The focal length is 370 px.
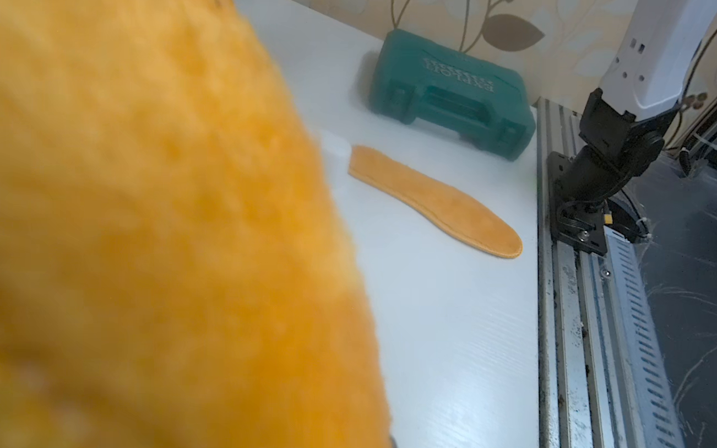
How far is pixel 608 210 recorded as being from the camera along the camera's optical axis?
52.8 centimetres

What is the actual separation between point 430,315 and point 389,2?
646 mm

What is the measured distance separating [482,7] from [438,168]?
0.398 m

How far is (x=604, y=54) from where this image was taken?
681 mm

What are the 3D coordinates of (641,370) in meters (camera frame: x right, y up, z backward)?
(0.277, -0.135, -0.347)

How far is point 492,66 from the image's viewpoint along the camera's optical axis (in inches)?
24.88

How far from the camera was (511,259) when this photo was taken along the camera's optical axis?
412 millimetres

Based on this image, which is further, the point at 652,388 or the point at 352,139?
the point at 352,139

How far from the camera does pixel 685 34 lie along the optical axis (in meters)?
0.337

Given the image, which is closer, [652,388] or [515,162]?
[652,388]

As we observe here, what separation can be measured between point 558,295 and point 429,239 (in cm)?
15.2

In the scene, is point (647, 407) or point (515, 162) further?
point (515, 162)

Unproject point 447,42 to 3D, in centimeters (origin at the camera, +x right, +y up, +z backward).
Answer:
(18.1, 33.8, -75.9)

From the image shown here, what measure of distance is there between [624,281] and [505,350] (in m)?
0.211

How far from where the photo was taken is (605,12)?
64.9 centimetres

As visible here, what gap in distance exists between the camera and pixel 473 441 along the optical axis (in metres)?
0.269

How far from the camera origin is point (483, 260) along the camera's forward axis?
399 millimetres
